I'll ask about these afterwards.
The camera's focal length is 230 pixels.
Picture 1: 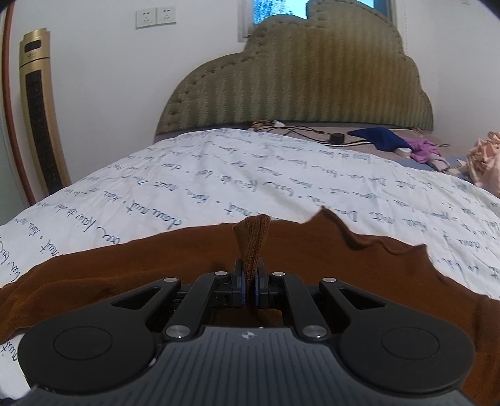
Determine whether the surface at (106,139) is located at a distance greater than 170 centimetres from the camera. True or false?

False.

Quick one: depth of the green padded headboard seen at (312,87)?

Roughly 107.1 centimetres.

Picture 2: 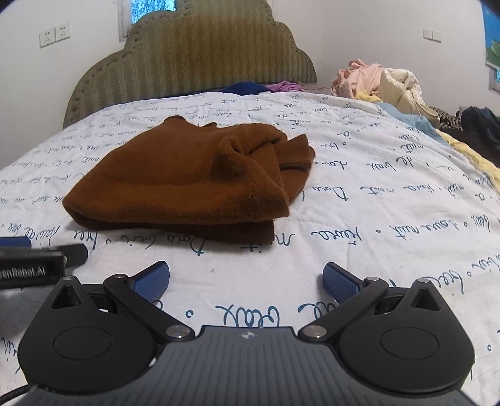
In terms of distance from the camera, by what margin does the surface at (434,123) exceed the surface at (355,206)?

Around 35.8 centimetres, I think.

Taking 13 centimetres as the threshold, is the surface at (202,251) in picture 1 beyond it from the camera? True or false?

True.

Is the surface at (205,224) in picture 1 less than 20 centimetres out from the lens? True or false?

False.

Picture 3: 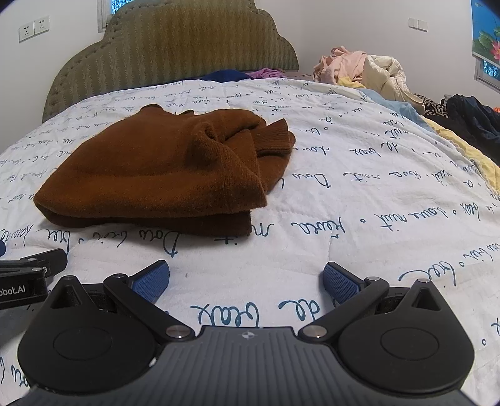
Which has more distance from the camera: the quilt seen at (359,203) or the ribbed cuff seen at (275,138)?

The ribbed cuff.

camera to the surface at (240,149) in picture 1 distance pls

About 51.4 centimetres from the camera.

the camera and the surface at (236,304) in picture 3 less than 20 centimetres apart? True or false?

True.

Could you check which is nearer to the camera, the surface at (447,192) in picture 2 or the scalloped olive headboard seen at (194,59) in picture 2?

I'd say the surface at (447,192) in picture 2.

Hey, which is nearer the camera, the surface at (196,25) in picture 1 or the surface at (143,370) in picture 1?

The surface at (143,370) in picture 1 is closer.

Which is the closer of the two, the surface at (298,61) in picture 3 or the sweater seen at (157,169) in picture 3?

The sweater seen at (157,169) in picture 3 is closer to the camera.

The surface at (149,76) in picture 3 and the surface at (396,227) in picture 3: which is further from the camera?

The surface at (149,76) in picture 3 is more distant.

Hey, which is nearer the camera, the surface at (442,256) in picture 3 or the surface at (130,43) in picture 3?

The surface at (442,256) in picture 3, it seems.

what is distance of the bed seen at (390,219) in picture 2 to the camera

Looks like 19.2 centimetres.

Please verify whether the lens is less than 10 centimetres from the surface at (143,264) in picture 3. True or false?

False.

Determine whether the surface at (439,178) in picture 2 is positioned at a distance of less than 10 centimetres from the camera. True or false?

False.

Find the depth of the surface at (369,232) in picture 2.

The depth is 18.0 centimetres.

